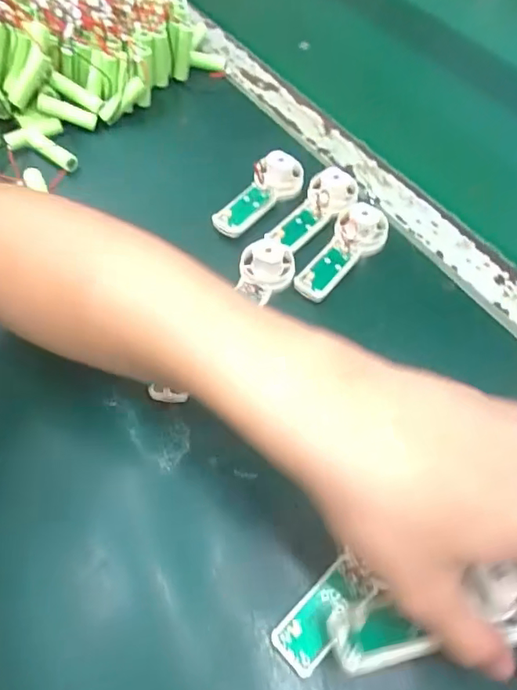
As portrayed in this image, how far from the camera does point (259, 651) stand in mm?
266

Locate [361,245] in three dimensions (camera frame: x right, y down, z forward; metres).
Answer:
(0.077, -0.075, 0.389)

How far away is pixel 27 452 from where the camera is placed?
31.6 cm

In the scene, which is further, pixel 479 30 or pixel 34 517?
pixel 479 30

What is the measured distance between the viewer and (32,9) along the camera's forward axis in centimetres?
47.6

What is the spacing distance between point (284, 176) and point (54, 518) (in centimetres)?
30.0

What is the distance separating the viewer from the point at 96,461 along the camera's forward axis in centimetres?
31.2

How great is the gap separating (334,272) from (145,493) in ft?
0.669

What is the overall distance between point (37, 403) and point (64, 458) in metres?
0.045

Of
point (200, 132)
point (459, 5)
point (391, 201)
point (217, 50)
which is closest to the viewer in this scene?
point (391, 201)

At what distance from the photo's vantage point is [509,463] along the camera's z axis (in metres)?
0.186

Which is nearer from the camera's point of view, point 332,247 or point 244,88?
point 332,247

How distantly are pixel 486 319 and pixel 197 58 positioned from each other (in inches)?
15.29

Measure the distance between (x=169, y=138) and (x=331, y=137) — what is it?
15.1 centimetres

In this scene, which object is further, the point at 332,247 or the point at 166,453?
the point at 332,247

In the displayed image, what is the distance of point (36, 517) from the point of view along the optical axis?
0.297 m

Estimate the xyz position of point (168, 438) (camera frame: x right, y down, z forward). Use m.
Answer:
(-0.055, 0.057, 0.317)

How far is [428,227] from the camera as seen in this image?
1.383 feet

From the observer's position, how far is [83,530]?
29.5 cm

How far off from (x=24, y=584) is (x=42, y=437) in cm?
8.3

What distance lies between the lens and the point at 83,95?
0.464m

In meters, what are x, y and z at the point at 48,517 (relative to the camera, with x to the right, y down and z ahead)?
(-0.120, 0.099, 0.297)

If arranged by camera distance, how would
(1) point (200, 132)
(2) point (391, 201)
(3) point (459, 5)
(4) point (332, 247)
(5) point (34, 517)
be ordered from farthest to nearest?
(3) point (459, 5) → (1) point (200, 132) → (2) point (391, 201) → (4) point (332, 247) → (5) point (34, 517)
